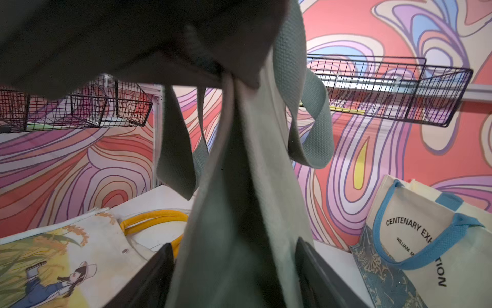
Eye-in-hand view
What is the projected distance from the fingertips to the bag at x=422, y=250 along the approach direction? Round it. 13 cm.
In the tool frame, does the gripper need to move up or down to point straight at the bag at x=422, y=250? Down.
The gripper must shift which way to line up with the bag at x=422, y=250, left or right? Right.
